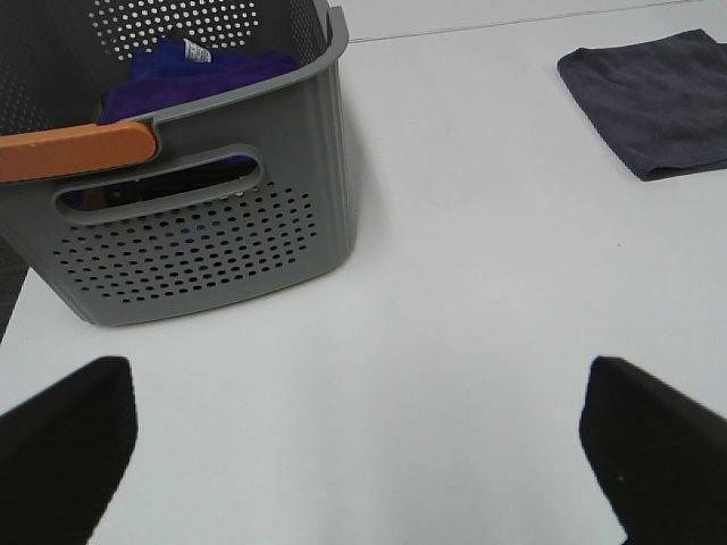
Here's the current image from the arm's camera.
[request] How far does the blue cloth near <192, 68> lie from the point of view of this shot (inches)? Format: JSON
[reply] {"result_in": 22.0}
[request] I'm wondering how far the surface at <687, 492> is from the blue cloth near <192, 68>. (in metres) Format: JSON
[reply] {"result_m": 0.563}
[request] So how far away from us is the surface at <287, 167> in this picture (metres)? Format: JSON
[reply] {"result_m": 0.352}
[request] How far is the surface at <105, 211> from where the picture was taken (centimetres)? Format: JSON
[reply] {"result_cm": 34.5}
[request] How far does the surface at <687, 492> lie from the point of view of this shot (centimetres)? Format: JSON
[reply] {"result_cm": 8.8}
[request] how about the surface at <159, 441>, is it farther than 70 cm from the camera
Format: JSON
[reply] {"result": false}
